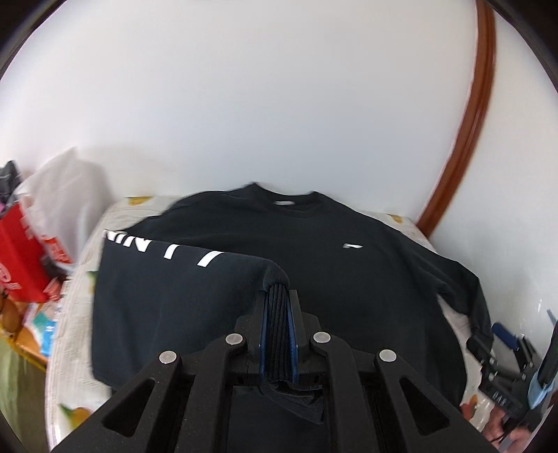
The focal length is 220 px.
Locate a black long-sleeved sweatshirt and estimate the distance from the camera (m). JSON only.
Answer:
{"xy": [314, 265], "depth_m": 0.370}

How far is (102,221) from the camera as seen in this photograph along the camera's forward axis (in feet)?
1.18

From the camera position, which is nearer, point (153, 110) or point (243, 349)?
point (243, 349)

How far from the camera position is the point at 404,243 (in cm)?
45.9

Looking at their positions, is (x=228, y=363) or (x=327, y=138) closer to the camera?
(x=228, y=363)

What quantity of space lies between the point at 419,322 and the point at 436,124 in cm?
58.7

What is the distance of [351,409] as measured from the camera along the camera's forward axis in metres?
0.04

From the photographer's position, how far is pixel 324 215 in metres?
0.50

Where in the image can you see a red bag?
(21, 251)

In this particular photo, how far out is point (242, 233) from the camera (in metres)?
0.38

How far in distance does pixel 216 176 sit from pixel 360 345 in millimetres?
453

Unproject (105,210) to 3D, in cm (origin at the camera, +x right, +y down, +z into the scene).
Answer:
(-45.1, -8.1, 43.6)

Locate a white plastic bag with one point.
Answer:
(63, 188)

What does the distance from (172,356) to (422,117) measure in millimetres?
725

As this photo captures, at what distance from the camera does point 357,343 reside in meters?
0.26

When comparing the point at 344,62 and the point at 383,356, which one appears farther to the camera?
the point at 344,62

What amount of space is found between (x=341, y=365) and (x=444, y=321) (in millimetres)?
410

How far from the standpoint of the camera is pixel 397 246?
0.46 meters

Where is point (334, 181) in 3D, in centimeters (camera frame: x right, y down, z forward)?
(16.0, -16.0, 55.2)

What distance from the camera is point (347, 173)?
21.31 inches
